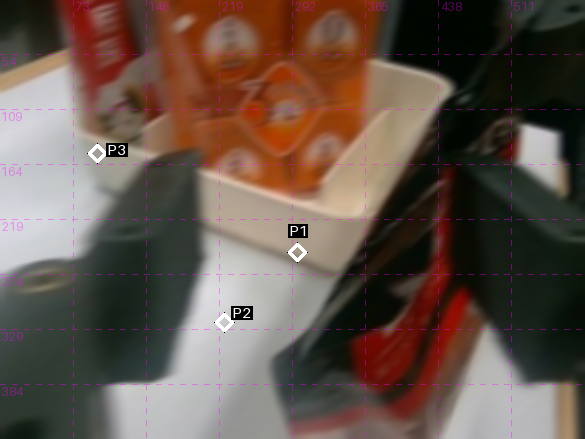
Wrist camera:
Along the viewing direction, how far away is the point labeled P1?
The camera is 0.315 m from the point labeled P1.
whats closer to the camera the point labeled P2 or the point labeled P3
Should be the point labeled P2.
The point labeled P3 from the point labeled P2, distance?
0.150 m
